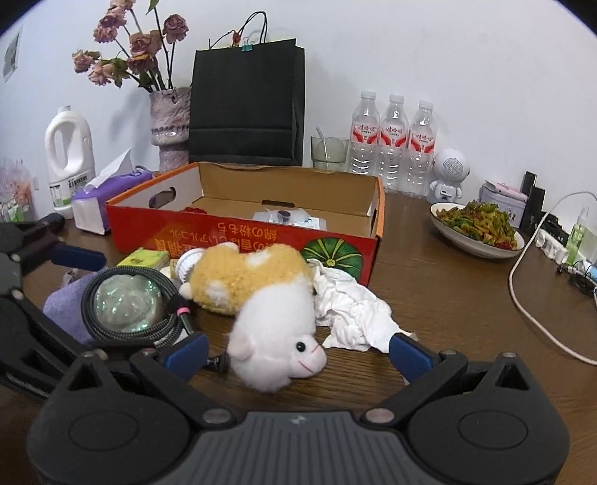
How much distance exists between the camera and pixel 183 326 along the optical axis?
201 mm

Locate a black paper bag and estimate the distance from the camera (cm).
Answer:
(242,108), 51.8 cm

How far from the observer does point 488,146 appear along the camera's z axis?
50.1 centimetres

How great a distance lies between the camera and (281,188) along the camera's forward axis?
46.0 centimetres

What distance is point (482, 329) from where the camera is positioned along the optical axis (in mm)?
234

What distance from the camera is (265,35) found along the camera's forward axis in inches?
18.22

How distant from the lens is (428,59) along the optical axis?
44.0 cm

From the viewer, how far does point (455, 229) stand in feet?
1.17

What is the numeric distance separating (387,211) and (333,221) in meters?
0.13

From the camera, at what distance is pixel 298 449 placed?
4.6cm

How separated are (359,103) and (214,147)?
0.34m

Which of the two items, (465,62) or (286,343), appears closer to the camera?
(286,343)

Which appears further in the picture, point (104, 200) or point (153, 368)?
point (104, 200)

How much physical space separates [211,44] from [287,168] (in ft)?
1.62

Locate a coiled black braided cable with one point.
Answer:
(170, 326)

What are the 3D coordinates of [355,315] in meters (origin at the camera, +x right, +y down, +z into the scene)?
(0.044, 0.036, 0.213)

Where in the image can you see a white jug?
(69,157)

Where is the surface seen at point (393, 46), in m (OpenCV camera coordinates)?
(0.212, -0.502, 0.447)

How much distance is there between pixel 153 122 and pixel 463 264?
74.5 cm

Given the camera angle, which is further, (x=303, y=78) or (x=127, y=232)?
(x=303, y=78)
